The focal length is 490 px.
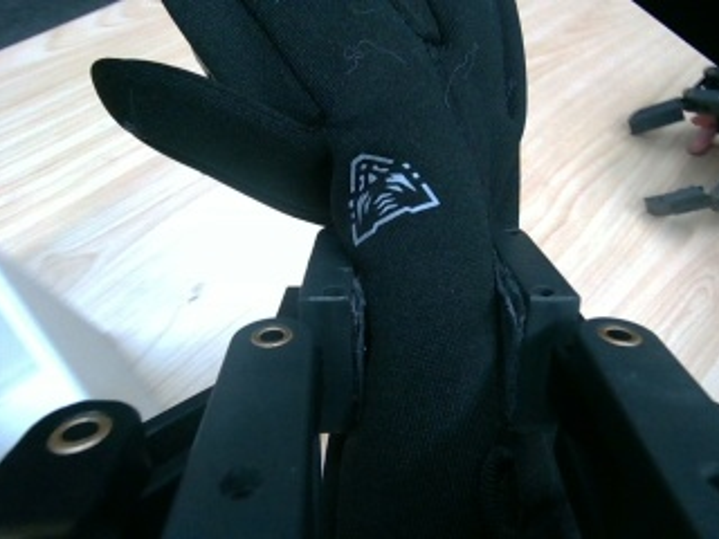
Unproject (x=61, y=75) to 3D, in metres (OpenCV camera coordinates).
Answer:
(-0.219, -0.144, 0.371)

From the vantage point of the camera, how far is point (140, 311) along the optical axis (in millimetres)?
307

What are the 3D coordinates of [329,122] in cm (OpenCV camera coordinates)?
(-0.6, -3.2, 10.5)

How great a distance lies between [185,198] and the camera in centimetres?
34.1

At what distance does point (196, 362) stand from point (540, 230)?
0.846 feet

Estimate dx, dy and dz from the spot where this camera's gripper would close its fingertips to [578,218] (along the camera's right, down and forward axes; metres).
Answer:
(0.155, -0.042, 0.261)

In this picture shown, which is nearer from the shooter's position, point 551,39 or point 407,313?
point 407,313

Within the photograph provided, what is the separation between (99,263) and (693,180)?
0.466 m

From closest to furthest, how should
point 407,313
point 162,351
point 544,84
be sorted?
point 407,313 → point 162,351 → point 544,84

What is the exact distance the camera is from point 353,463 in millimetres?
90

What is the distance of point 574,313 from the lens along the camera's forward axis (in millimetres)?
81

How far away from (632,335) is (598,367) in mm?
12

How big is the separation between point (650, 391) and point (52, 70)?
0.438 metres

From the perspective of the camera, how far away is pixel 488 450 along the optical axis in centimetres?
8.8

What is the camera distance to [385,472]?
88 mm

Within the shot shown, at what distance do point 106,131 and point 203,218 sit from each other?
100 mm

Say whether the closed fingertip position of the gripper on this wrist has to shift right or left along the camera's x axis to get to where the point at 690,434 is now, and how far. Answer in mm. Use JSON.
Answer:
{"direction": "right", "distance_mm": 22}

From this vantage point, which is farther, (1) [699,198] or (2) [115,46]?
(2) [115,46]

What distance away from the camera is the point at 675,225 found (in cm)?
38.2

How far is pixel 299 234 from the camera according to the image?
0.339 m

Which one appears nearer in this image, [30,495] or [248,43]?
[30,495]

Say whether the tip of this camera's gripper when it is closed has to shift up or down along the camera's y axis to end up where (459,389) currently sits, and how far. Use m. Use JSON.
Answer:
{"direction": "down", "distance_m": 0.019}

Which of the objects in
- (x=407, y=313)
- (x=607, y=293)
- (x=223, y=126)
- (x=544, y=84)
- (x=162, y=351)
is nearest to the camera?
(x=407, y=313)

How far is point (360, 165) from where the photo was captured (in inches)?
3.94

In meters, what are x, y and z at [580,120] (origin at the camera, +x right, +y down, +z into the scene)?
(0.194, -0.131, 0.415)

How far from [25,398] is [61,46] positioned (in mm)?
268

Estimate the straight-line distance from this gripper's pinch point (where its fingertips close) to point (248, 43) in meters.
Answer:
0.067
